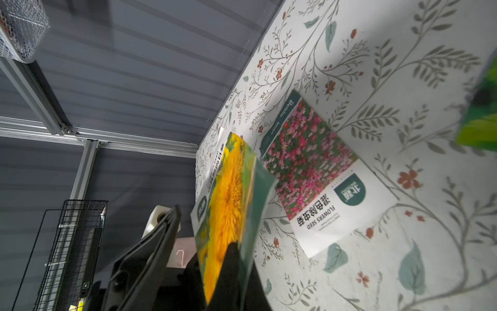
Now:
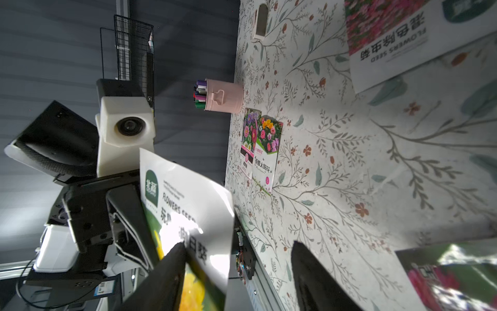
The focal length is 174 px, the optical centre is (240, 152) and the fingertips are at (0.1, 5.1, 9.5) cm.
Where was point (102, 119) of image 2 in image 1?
out of view
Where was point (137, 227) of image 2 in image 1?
out of view
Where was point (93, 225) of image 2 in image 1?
out of view
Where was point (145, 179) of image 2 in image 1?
out of view
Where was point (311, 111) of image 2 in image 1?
[275, 275]
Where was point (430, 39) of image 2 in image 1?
[340, 215]
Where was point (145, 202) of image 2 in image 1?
out of view
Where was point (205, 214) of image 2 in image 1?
out of view
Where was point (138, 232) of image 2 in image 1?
out of view
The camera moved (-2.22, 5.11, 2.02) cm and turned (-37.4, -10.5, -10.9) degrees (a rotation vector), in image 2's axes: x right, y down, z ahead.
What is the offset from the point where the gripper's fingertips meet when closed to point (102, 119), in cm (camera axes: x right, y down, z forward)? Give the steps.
In image 1: out of view, so can't triangulate
Depth by eye ≈ 12.5 cm
Right of the camera ≈ -9.9 cm
Down from the camera ≈ -2.2 cm
From the fingertips = (right, down, depth) - fingertips = (-9.9, -2.2, 12.5) - (0.1, 5.1, 9.5) = (-10.0, -7.3, 3.0) cm
If I closed now, would that point be between the fingertips? no
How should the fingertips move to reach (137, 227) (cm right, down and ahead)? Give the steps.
In image 1: out of view, so can't triangulate
Depth by eye ≈ 12.5 cm
Right of the camera ≈ -7.4 cm
Down from the camera ≈ 5.0 cm
From the fingertips = (right, down, depth) - fingertips = (-7.4, 5.0, 12.5) - (0.1, 5.1, 9.5) = (-7.5, -0.1, 3.0) cm
If I closed now, would that point be between the fingertips? no
